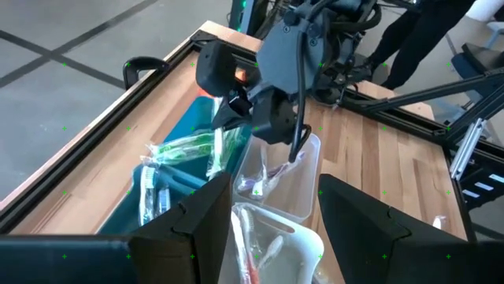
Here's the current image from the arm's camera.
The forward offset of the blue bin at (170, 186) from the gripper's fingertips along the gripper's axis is 24.4 centimeters.
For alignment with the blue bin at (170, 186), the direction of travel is left.
